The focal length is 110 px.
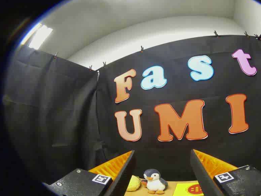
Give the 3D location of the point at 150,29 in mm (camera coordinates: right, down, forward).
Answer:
(189, -1136, 1293)

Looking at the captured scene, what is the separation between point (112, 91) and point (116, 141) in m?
0.605

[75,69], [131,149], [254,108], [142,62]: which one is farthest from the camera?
[75,69]

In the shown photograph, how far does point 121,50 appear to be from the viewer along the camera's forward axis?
1.446m

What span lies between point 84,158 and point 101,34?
7.709 ft

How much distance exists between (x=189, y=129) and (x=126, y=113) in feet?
1.937

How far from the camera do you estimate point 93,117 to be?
3.985ft

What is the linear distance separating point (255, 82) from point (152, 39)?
124.3 cm

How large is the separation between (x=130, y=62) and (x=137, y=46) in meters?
0.349

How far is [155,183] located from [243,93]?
0.937 m

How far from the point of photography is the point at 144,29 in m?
1.365

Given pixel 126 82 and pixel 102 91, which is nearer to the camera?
pixel 126 82

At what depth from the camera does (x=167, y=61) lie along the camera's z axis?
91.2cm

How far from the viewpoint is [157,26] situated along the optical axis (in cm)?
125.3

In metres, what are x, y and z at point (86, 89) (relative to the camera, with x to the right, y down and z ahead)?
(-0.564, -0.121, 1.307)

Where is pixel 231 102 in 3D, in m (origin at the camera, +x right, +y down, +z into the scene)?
(0.678, 0.022, 0.518)

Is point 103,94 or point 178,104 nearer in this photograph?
point 178,104

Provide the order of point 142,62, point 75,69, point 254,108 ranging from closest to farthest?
1. point 254,108
2. point 142,62
3. point 75,69

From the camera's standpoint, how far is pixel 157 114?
83.5cm

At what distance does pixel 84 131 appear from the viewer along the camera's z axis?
1.091 m

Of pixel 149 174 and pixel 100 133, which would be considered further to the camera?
pixel 100 133

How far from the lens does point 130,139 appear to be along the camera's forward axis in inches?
37.08

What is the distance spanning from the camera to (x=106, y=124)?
3.822 ft
